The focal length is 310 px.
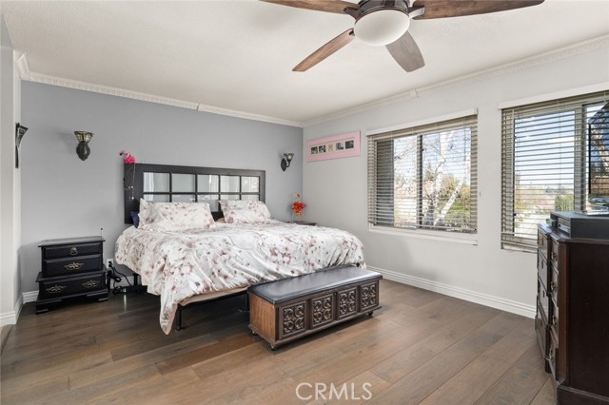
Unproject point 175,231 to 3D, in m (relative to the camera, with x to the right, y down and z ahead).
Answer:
(-1.44, 0.32, 3.50)

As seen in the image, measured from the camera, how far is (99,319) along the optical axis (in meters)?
2.94

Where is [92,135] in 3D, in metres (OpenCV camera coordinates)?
(-2.49, -0.79, 3.69)

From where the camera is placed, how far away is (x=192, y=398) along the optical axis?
5.95 feet

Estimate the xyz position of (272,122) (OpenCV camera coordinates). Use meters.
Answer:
(-0.54, -1.37, 5.36)

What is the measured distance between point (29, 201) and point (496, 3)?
454 centimetres

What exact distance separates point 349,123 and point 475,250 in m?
2.56

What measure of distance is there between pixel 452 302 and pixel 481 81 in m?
2.42

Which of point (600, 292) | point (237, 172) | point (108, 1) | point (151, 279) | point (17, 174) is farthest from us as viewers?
point (237, 172)

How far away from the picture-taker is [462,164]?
3.62 meters

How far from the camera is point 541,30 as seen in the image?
251 centimetres

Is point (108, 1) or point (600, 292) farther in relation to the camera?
point (108, 1)

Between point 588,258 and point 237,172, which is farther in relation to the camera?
point 237,172

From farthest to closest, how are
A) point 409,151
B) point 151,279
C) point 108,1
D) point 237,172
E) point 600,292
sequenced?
point 237,172
point 409,151
point 151,279
point 108,1
point 600,292

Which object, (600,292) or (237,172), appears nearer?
(600,292)

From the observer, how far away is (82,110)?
3719 mm

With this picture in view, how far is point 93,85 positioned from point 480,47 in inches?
164

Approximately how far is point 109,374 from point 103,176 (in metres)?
2.59

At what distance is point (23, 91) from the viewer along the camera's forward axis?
3414 mm

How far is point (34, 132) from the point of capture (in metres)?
3.46

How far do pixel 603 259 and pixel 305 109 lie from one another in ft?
13.0

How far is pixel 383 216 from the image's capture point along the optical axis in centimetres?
446

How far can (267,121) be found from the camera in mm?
5297
